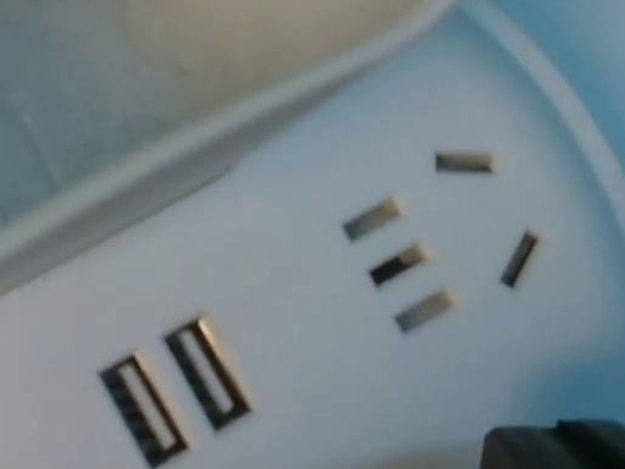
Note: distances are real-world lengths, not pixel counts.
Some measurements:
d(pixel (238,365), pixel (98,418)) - 17 millimeters.
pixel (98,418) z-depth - 116 millimeters.
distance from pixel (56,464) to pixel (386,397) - 38 millimeters.
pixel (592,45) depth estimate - 175 millimeters.
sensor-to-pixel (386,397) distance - 126 millimeters.
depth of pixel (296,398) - 123 millimeters.
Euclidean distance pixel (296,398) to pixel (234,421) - 7 millimeters.
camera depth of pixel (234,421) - 121 millimeters.
